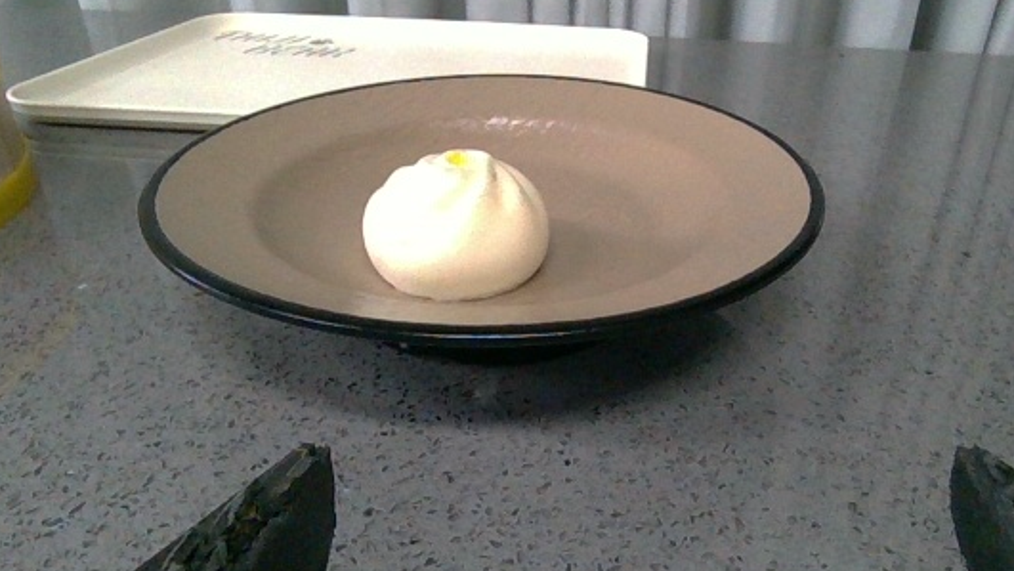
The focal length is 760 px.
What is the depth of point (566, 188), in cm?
31.3
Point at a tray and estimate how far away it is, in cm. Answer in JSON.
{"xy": [184, 69], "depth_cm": 56.3}
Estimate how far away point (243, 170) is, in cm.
26.7
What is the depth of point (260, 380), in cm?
23.5
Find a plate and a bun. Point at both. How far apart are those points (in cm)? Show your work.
Plate: pixel (678, 193), depth ≈ 29.1 cm
Bun: pixel (457, 226), depth ≈ 21.8 cm
Offset across the image ≈ 7.7 cm
Depth offset = 29.1 − 21.8 = 7.3 cm
Distance = √(offset across the image² + depth offset²) = √(7.7² + 7.3²) = 10.6 cm
